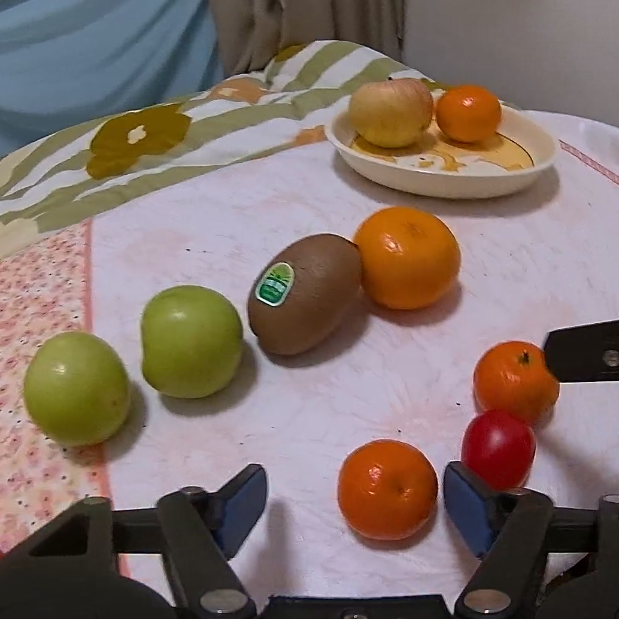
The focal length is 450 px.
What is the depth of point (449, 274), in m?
0.223
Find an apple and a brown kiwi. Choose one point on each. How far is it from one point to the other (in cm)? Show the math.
Apple: pixel (191, 330), depth ≈ 18.4 cm
Brown kiwi: pixel (308, 289), depth ≈ 20.0 cm
Difference in the image plane ≈ 5.3 cm
Depth difference = 20.0 - 18.4 = 1.6 cm
Straight-line distance = √(difference in the image plane² + depth difference²) = √(5.3² + 1.6²) = 5.5 cm
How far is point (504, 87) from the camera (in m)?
1.030
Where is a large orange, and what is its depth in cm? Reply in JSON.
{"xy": [410, 257], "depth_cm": 21.2}
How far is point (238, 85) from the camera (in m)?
1.021
